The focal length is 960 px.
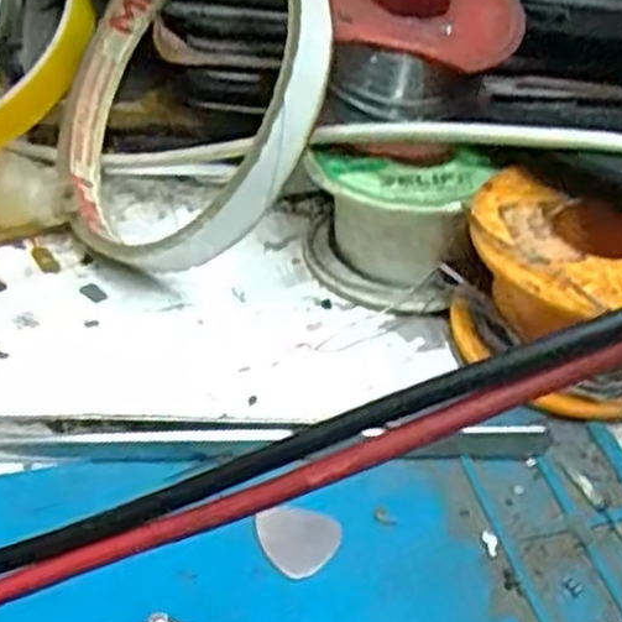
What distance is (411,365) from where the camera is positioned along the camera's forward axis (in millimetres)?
213

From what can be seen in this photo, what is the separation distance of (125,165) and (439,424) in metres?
0.171

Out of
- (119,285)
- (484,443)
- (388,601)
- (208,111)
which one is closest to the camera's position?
(388,601)

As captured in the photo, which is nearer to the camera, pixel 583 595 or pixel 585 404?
pixel 583 595

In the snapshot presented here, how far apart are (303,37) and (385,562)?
0.340ft

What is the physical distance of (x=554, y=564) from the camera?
0.557 feet

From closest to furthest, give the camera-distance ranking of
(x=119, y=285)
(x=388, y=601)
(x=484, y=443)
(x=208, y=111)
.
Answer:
(x=388, y=601)
(x=484, y=443)
(x=119, y=285)
(x=208, y=111)

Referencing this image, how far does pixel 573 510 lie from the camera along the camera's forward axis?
17.9 centimetres

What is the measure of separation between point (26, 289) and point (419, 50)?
0.344 feet

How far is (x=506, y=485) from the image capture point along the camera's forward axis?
18.3 centimetres

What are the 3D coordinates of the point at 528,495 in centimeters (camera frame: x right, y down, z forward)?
(4.2, 3.5, 18.2)

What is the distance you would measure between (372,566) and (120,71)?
0.502 feet

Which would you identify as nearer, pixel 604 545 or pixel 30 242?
pixel 604 545

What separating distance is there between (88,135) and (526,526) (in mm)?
150

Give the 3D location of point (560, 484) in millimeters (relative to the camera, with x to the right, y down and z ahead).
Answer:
(48, 34, 184)

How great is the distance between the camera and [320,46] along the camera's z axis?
19.9 cm

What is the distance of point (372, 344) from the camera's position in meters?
0.215

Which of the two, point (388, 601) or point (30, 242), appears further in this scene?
point (30, 242)

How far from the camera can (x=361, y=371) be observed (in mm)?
209

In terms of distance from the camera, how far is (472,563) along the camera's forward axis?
169mm

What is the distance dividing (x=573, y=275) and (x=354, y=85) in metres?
0.071

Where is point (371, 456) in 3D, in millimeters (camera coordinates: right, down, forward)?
(7, 18, 115)

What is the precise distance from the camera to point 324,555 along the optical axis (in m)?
0.169
